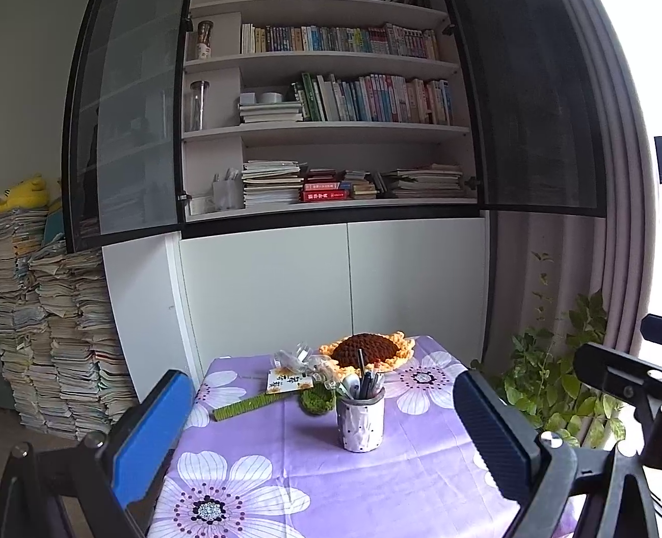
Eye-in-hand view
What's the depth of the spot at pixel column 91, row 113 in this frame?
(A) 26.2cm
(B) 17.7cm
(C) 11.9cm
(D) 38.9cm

D

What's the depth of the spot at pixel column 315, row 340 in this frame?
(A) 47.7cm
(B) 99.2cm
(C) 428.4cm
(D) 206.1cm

B

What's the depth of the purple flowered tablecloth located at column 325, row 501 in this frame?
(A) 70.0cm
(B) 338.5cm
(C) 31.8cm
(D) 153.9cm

C

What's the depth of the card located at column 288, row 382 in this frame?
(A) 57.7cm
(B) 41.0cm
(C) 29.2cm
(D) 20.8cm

A

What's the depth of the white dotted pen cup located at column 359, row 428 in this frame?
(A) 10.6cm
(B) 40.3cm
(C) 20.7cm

B

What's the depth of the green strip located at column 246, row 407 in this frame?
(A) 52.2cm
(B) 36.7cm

A

